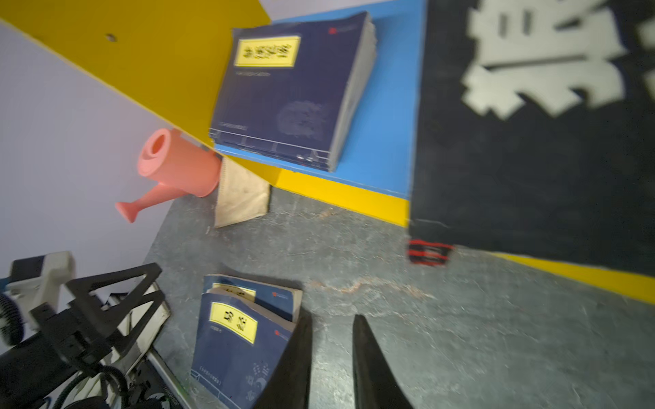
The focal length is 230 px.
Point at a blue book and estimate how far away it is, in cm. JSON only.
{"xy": [299, 67], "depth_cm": 23.7}
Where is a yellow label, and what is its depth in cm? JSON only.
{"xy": [274, 51], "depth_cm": 25.9}
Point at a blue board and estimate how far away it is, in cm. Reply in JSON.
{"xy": [374, 166], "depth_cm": 20.3}
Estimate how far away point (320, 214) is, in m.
0.38
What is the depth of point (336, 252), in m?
0.35
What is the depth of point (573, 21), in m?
0.08
